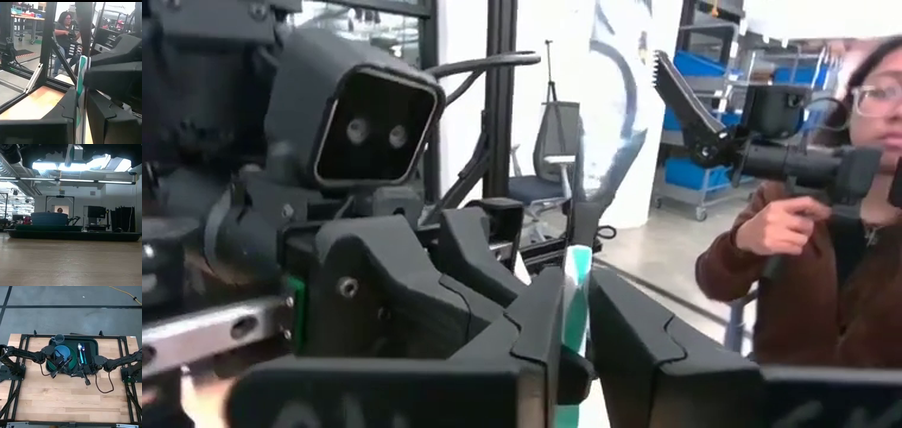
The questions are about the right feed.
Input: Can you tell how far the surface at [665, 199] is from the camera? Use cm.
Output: 404.0 centimetres.
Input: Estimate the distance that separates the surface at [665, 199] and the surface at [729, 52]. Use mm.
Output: 1495 millimetres.
